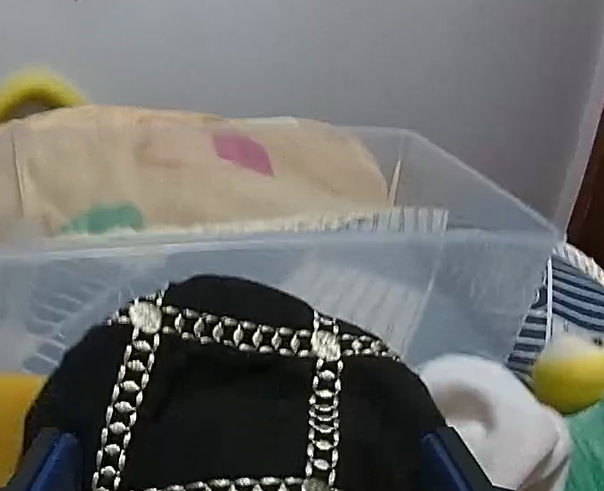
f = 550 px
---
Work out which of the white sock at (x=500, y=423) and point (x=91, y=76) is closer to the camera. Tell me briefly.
the white sock at (x=500, y=423)
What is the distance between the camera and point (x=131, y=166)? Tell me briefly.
Close to 66 centimeters.
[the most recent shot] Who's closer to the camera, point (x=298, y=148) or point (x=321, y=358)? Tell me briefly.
Point (x=321, y=358) is closest.
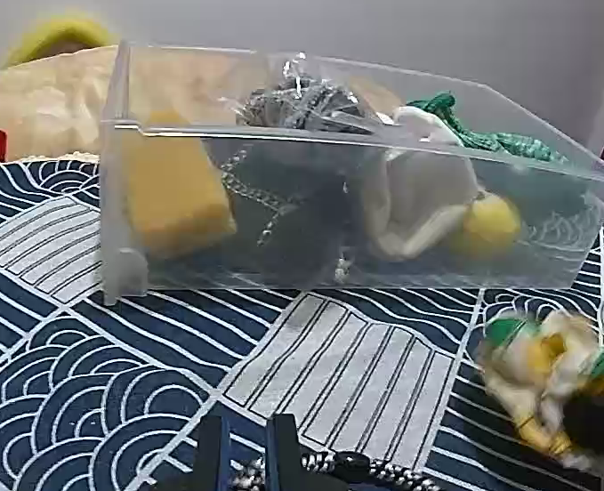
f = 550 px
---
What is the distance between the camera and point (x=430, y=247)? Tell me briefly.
24 centimeters, roughly.
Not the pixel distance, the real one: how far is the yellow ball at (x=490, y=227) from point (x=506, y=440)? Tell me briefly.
I get 10 centimeters.
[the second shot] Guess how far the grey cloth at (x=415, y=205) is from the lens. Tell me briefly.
Looks like 23 centimeters.
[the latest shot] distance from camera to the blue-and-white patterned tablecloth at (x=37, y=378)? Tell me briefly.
I'd say 17 centimeters.
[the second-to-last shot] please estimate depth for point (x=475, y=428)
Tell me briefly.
14 centimeters from the camera.
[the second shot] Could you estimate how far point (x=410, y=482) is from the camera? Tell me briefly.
I'd say 16 centimeters.
